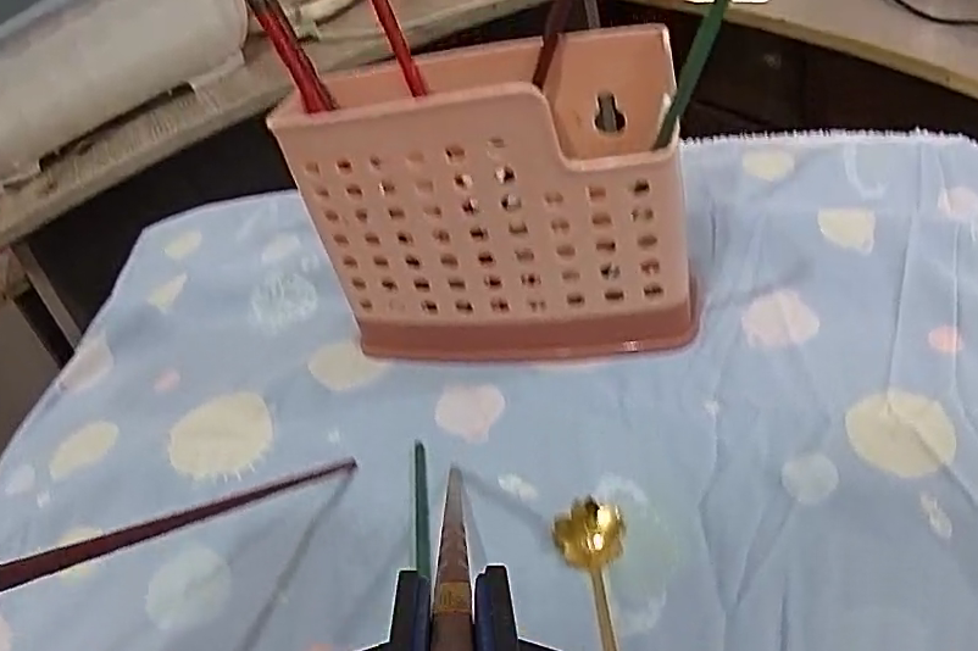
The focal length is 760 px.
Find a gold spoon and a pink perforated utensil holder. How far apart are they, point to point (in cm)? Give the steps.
Gold spoon: pixel (588, 534), depth ≈ 29.5 cm
Pink perforated utensil holder: pixel (487, 226), depth ≈ 34.2 cm
Offset in the image plane ≈ 13.9 cm
Depth offset = 34.2 − 29.5 = 4.7 cm
Total distance = √(offset in the image plane² + depth offset²) = √(13.9² + 4.7²) = 14.7 cm
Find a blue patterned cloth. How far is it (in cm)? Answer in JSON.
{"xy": [954, 545], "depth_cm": 24.2}
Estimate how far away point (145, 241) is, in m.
0.624
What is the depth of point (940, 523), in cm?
25.1
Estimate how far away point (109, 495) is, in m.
0.392
